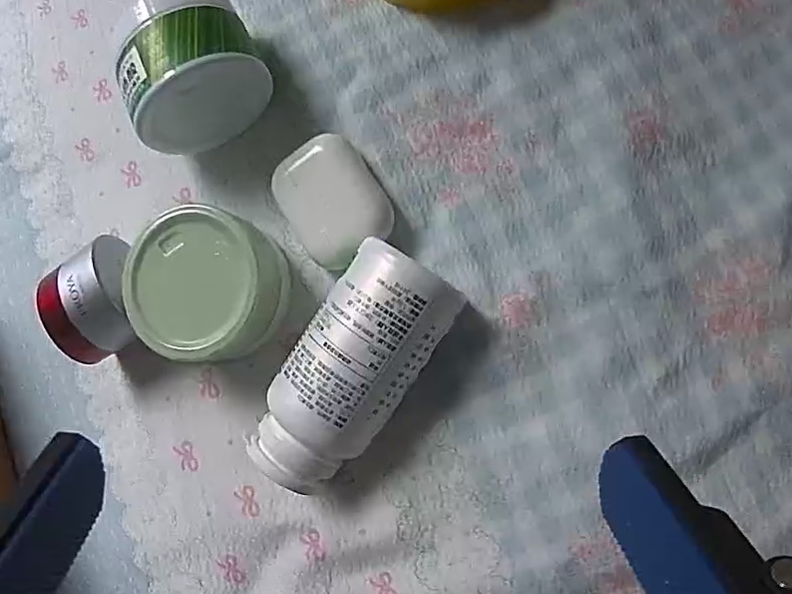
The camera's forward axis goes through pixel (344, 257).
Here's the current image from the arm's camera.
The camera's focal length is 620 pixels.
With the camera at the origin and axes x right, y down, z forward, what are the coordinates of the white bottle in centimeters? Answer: (0.6, 3.4, 23.0)
